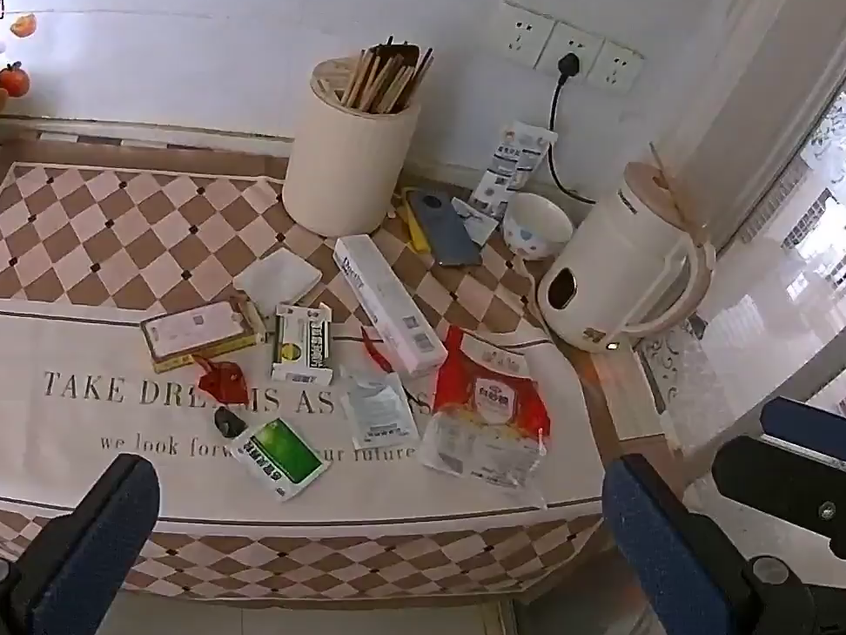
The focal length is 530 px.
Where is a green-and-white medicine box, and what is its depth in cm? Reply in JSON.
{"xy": [305, 352], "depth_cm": 45.8}
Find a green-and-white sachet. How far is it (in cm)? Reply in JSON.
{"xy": [285, 459], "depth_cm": 38.8}
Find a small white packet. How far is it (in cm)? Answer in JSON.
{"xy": [381, 415], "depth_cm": 44.1}
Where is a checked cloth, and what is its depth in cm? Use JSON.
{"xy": [98, 233], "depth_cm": 47.2}
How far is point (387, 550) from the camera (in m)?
0.406
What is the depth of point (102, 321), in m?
0.403
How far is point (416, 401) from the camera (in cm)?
46.0
